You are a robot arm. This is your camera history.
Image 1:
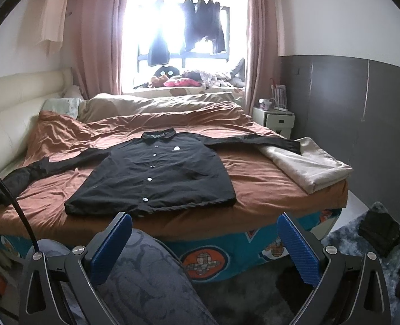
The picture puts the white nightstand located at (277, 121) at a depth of 1743 millimetres.
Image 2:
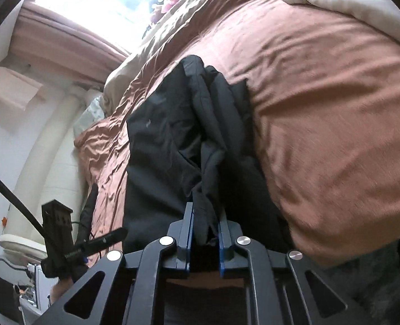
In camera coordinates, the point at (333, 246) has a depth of 85 millimetres.
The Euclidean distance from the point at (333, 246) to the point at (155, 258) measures 117 millimetres.
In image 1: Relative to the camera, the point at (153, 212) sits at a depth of 383 millimetres.
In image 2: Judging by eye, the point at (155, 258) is 67 millimetres from the camera.
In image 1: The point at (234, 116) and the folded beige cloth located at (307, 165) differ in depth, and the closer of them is the folded beige cloth located at (307, 165).
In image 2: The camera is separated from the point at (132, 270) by 63 millimetres.
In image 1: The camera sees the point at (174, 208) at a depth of 400 millimetres.
